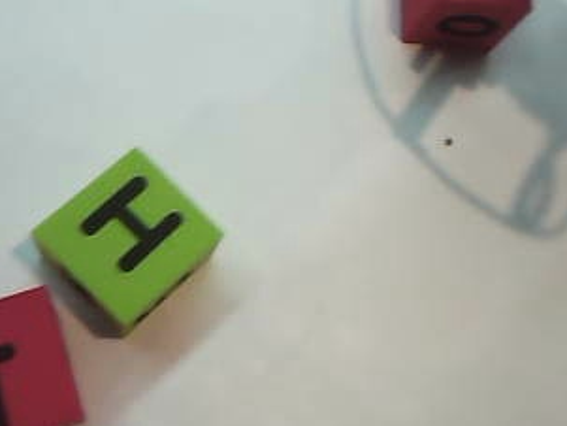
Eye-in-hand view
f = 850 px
**Depth to the point at x=428, y=255, please.
A: 0.27 m B: 0.11 m C: 0.17 m D: 0.41 m**
D: 0.41 m

**Camera-to-point at x=243, y=409 range?
A: 0.38 m B: 0.12 m C: 0.67 m D: 0.22 m**
A: 0.38 m

**Let me know the depth of the point at x=434, y=402.
A: 0.40 m B: 0.18 m**
A: 0.40 m

**distance camera the point at x=445, y=159
A: 0.27 m B: 0.43 m**
B: 0.43 m

**Estimate depth: the point at x=541, y=44.
A: 0.45 m B: 0.25 m**
A: 0.45 m

